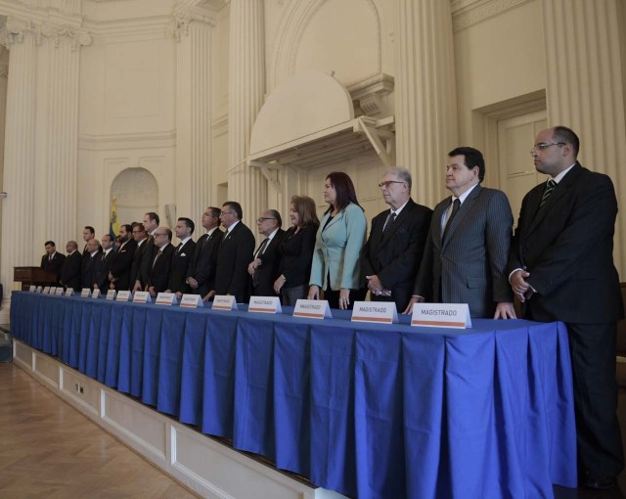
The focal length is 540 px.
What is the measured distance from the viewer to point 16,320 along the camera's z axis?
6.50 m

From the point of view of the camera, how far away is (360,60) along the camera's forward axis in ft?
20.7

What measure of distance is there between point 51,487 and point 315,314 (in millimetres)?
1773

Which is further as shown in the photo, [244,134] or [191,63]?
[191,63]

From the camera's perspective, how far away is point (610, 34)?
12.4ft

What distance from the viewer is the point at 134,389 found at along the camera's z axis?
321cm

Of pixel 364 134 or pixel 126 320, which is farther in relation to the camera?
pixel 364 134

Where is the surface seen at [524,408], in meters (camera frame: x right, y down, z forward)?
(0.66, 0.50, 1.70)

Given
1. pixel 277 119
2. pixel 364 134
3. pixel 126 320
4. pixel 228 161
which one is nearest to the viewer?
pixel 126 320

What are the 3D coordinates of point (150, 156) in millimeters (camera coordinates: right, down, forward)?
(-3193, -1831, 10602)

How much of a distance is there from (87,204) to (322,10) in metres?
6.33

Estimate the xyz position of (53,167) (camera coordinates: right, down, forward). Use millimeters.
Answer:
(-4952, -1557, 10312)

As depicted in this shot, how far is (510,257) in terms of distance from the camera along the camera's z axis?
2.23m

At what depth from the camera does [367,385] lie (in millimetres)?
1689

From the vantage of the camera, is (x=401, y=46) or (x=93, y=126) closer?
(x=401, y=46)

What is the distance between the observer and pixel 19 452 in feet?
11.2

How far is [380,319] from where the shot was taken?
1967 millimetres

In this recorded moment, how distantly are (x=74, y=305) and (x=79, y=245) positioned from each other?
680 cm

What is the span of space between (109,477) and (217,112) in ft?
25.2

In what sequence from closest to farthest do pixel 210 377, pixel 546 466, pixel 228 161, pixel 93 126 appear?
pixel 546 466 < pixel 210 377 < pixel 228 161 < pixel 93 126

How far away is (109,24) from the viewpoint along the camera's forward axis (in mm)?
10758

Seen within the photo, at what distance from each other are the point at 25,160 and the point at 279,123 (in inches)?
236

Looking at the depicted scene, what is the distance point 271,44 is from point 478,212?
20.9ft
